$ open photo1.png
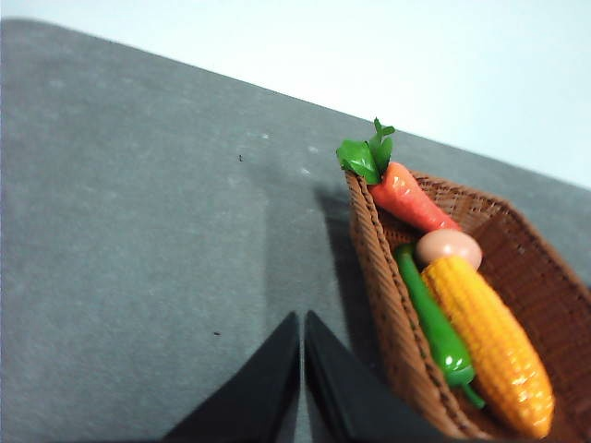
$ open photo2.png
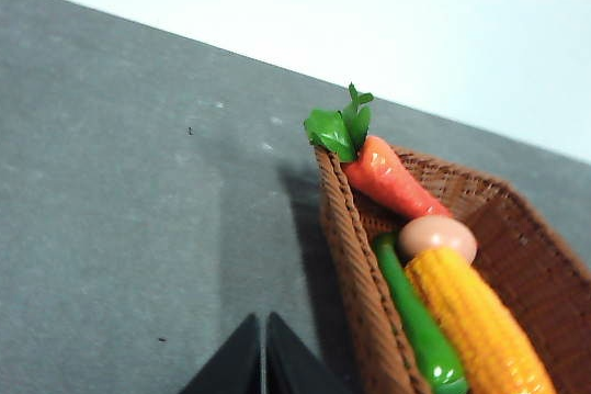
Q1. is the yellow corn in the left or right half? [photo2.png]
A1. right

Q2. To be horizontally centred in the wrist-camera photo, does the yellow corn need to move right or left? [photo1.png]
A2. left

